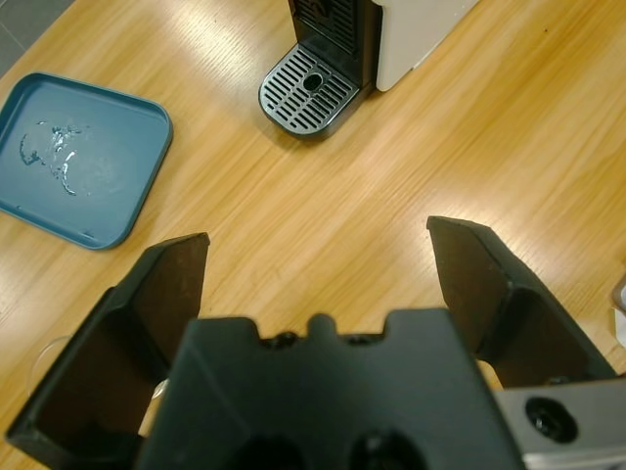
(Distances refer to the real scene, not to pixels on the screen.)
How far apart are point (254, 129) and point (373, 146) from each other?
12.6 centimetres

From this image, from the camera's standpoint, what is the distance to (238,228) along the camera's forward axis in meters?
0.293

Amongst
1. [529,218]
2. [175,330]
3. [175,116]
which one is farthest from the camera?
[175,116]

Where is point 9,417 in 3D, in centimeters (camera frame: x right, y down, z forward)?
(-32.7, 17.2, 28.8)

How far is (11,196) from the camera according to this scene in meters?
0.328

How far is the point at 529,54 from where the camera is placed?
285 millimetres

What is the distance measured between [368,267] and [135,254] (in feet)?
0.785

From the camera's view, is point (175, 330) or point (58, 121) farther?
point (58, 121)

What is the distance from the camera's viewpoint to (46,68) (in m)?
0.356

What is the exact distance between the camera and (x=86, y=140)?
0.326 m

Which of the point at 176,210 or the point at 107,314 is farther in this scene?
the point at 176,210

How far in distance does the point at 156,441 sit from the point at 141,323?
43 millimetres

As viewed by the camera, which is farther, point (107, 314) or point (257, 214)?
point (257, 214)

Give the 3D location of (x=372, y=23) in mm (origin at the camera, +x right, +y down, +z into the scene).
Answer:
(39, -169, 213)

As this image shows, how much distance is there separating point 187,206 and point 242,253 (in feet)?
0.261

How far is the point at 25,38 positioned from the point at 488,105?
2.215m

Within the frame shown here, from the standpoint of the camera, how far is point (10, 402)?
29.2 cm

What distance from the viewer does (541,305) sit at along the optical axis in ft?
0.229

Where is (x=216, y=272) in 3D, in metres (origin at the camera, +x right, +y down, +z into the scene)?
(-0.102, 0.019, 0.289)

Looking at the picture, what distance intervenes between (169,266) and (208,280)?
0.679 feet

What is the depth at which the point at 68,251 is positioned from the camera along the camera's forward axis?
12.25 inches

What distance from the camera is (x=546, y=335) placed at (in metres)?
0.069

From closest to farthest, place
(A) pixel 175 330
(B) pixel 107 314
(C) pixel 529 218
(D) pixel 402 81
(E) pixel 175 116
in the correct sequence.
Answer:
(B) pixel 107 314
(A) pixel 175 330
(C) pixel 529 218
(D) pixel 402 81
(E) pixel 175 116
